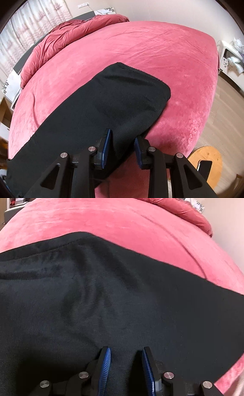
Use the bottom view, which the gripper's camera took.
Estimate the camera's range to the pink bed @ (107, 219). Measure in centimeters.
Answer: 35.2 cm.
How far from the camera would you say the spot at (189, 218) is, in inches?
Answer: 42.8 in.
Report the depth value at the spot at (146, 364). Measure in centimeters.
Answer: 9.0 cm.
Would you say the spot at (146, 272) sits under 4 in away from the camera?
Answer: No.
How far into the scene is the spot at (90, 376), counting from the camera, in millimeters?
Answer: 71 mm.
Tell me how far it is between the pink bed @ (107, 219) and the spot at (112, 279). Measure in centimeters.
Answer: 28.7 cm.
